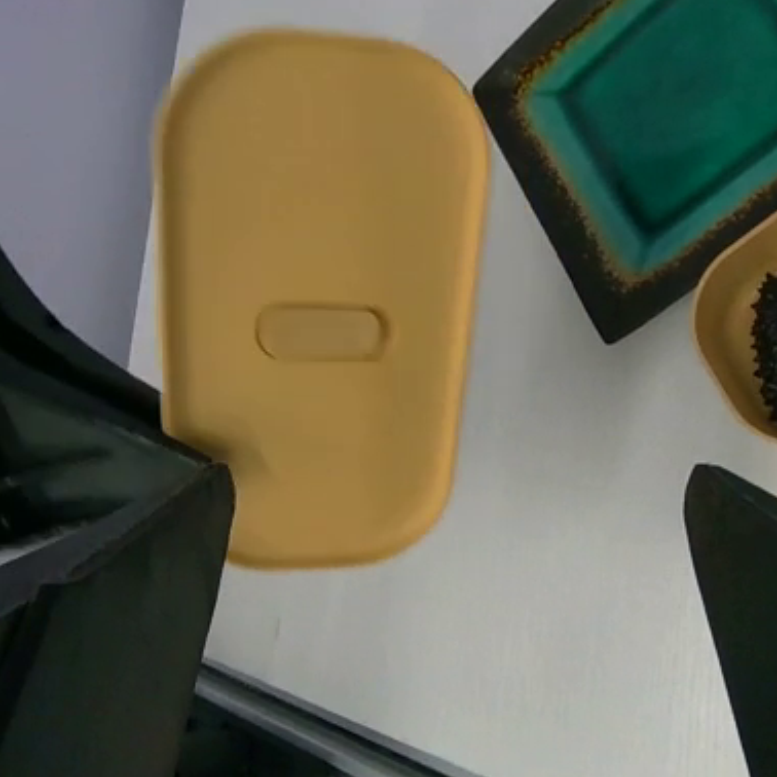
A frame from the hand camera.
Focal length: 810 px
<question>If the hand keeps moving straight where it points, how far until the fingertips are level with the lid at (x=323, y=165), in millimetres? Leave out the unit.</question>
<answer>124</answer>
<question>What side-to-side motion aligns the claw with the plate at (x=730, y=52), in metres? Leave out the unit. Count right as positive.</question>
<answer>+0.142</answer>
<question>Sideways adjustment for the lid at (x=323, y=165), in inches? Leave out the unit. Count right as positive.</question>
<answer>-1.6</answer>
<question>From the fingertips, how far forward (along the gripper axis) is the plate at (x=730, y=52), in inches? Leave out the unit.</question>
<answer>12.7</answer>
